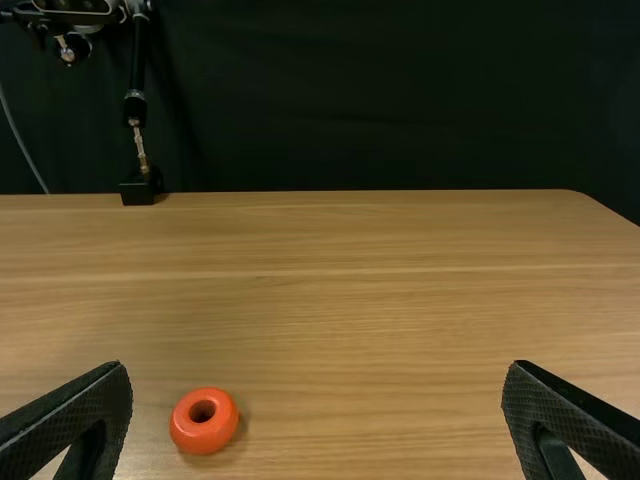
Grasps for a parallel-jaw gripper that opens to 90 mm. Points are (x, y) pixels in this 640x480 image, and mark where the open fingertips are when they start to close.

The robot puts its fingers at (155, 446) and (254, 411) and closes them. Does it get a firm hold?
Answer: Yes

